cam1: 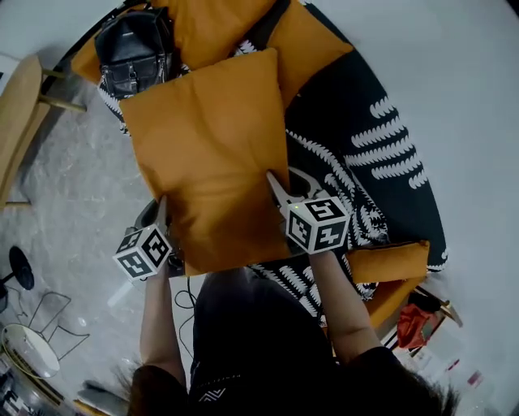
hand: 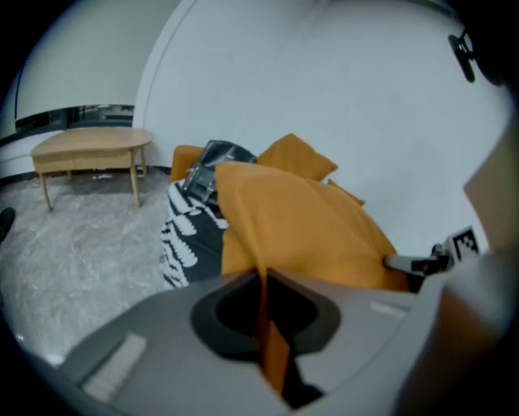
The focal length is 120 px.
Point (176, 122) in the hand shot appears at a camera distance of 79.9 cm.
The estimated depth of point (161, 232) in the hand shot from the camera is 44.8 cm.
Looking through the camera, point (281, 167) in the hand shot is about 57.3 cm away.
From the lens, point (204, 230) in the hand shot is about 40.1 cm away.
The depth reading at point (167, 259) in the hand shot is 37.2 cm.
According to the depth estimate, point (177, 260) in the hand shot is 32.4 cm from the camera.
